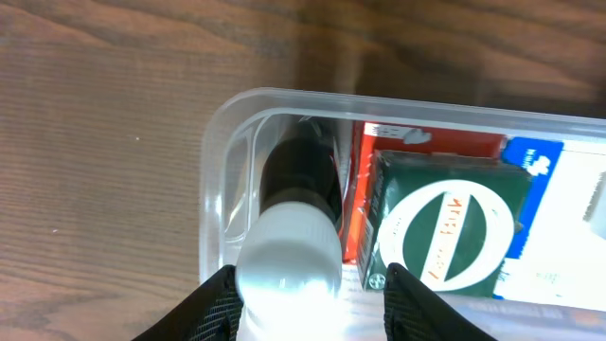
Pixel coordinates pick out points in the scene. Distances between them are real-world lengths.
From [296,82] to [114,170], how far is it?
13.5 centimetres

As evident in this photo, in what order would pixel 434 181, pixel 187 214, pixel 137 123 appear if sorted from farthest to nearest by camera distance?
pixel 187 214 → pixel 137 123 → pixel 434 181

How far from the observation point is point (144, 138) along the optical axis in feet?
0.642

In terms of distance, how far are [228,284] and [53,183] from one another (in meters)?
0.199

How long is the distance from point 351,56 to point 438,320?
0.485ft

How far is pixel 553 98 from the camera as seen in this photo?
17.6 centimetres

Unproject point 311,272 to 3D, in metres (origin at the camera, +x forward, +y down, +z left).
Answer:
(0.083, 0.027, -0.002)

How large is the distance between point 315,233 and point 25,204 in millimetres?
238

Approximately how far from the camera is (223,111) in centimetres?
18.8

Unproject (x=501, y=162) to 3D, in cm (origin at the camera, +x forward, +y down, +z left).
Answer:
(14.4, -0.4, -9.3)

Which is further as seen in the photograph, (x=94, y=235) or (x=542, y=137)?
(x=94, y=235)

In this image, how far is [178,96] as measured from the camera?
18.6cm

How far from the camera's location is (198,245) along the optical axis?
0.725ft

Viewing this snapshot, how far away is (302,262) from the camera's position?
83 millimetres

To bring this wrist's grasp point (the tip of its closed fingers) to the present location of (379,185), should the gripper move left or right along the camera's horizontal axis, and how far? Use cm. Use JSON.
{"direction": "right", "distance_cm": 3.3}

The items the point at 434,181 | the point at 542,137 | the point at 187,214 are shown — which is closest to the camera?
the point at 434,181

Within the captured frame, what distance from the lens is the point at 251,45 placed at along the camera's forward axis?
0.573 feet

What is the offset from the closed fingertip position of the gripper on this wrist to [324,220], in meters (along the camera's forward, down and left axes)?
(0.002, -0.018, -0.007)

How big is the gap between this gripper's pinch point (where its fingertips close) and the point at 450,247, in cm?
7.7

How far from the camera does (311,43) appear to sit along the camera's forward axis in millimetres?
173

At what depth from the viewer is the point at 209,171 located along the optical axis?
0.201 m

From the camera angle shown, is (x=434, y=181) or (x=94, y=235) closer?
(x=434, y=181)

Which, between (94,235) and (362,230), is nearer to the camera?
(362,230)

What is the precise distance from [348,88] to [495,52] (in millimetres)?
83

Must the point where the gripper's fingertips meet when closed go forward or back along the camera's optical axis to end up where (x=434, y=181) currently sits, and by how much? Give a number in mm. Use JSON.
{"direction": "forward", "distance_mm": 31}

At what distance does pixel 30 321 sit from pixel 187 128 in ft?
0.734

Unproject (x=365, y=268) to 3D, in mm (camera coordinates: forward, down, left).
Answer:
(145, 46, -29)
